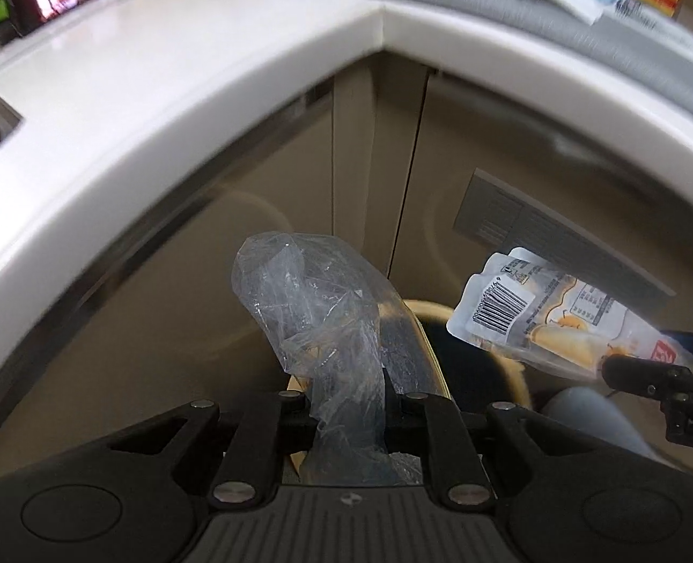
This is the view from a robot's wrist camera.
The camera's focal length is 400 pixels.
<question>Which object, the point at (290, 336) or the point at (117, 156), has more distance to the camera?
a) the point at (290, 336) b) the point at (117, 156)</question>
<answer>b) the point at (117, 156)</answer>
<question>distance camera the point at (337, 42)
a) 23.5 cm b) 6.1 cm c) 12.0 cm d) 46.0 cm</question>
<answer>a) 23.5 cm</answer>
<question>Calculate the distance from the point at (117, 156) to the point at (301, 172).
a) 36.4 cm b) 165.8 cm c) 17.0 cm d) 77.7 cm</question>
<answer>c) 17.0 cm</answer>
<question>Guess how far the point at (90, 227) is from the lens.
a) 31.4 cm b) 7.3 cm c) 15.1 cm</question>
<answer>c) 15.1 cm</answer>
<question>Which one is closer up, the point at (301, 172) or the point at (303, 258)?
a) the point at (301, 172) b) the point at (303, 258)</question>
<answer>b) the point at (303, 258)</answer>
